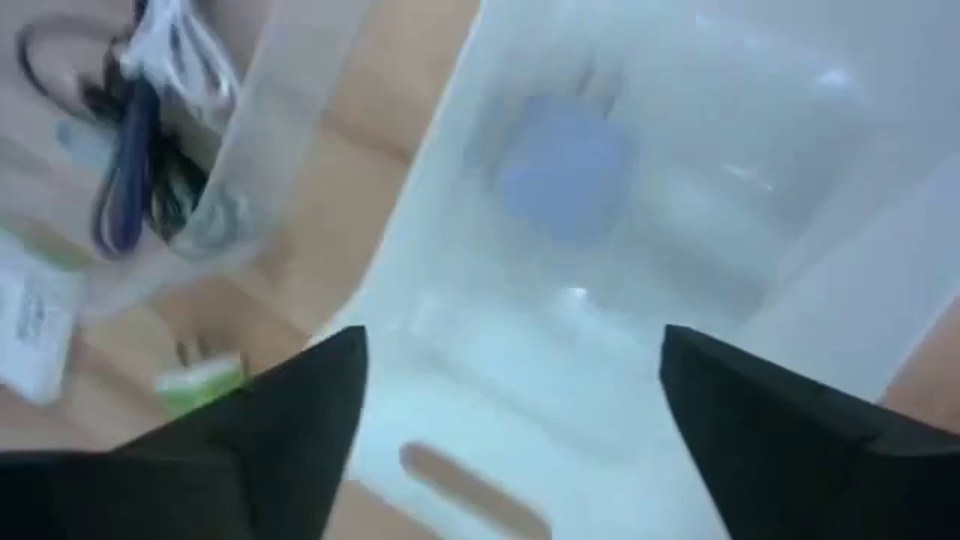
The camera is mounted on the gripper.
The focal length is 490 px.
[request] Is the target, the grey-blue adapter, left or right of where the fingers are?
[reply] Right.
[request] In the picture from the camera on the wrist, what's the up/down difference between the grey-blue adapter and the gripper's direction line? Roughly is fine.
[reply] Up: 23 millimetres.
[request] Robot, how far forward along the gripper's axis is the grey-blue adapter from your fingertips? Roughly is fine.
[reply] 114 millimetres.
